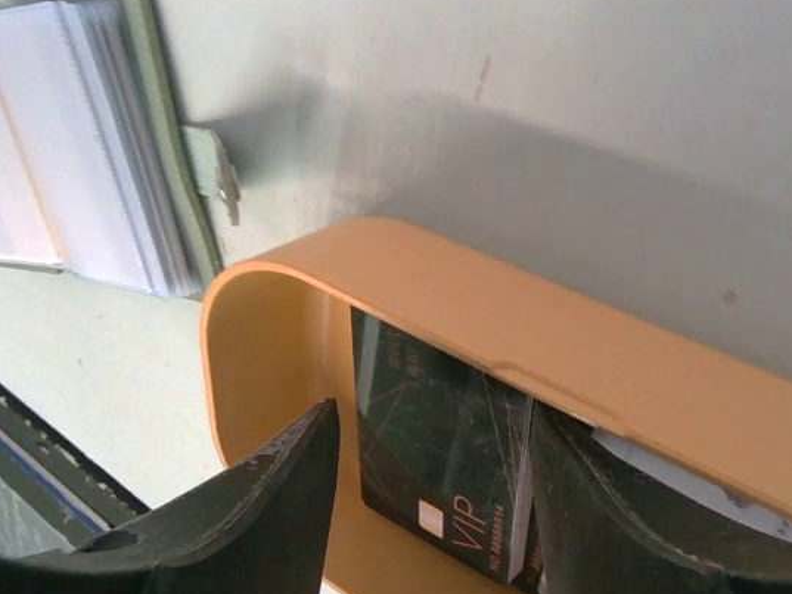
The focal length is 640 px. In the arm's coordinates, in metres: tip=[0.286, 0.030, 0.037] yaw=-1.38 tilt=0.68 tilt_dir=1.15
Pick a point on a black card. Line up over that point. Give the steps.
Black card: at (443, 484)
Going straight down, the gripper lands at: (449, 401)
Offset right in the picture ≈ -0.003 m
Offset up in the picture ≈ -0.029 m
Picture right, in the arm's axes = (cos(yaw), sin(yaw)) = (cos(-1.38), sin(-1.38)) = (0.190, -0.982)
Picture up, in the arm's axes = (-sin(yaw), cos(yaw)) = (0.982, 0.190)
Move = offset right * picture right + offset up * picture up = -0.003 * (0.190, -0.982) + (-0.029) * (0.982, 0.190) = (-0.029, -0.003) m
New position = tip + move = (0.286, 0.030) + (-0.029, -0.003) = (0.257, 0.027) m
Length of the move = sqrt((-0.029)^2 + (-0.003)^2) = 0.029 m
Already lined up (within 0.02 m)? 0.029 >= 0.02, so no
